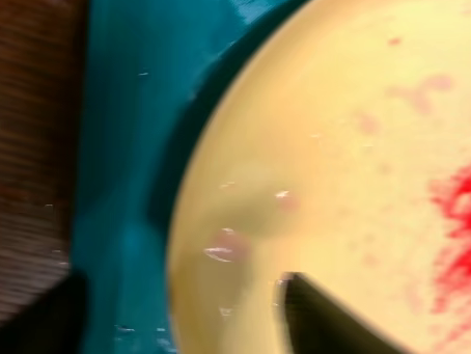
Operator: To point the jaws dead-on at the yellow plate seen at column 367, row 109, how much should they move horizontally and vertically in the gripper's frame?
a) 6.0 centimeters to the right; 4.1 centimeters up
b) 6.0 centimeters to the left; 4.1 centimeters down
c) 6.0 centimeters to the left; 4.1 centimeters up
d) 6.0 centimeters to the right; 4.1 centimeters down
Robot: a
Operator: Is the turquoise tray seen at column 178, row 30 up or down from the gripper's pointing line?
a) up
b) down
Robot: a
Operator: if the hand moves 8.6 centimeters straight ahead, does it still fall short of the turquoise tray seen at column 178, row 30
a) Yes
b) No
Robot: b
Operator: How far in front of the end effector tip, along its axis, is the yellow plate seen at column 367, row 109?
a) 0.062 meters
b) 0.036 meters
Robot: b
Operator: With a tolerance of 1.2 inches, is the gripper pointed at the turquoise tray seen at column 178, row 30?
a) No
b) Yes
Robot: a
